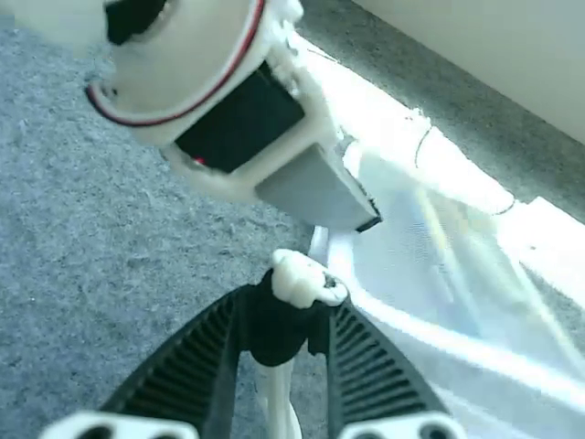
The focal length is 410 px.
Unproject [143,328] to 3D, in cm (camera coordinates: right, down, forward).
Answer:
(-8.8, 6.0, 22.9)

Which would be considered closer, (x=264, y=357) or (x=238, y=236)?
(x=264, y=357)

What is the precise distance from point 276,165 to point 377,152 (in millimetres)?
256

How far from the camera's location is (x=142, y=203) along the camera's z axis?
0.902 feet

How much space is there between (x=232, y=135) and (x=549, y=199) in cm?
35.5

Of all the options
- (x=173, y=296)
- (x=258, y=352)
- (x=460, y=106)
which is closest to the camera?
(x=258, y=352)

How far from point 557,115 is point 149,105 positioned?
0.463 metres

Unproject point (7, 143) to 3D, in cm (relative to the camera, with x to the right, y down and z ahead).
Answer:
(-20.0, -5.2, 27.9)

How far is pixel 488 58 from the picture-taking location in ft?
1.458

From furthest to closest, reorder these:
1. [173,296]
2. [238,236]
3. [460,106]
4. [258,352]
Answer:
[460,106], [238,236], [173,296], [258,352]

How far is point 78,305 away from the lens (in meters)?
0.229

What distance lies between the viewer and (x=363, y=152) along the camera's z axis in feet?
1.149

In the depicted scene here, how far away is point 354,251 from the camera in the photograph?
0.283m

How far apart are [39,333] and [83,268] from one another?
0.135 ft

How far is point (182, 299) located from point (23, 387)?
0.086 metres

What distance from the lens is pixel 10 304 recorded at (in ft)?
0.727

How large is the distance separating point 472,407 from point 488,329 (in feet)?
0.176

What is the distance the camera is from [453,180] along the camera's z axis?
0.355m

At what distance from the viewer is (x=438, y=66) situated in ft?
1.496

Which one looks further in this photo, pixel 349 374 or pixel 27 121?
pixel 27 121

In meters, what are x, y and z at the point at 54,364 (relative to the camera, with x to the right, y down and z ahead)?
(-0.126, 0.073, 0.210)

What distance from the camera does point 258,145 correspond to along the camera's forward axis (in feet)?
0.363

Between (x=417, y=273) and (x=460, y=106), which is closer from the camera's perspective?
(x=417, y=273)
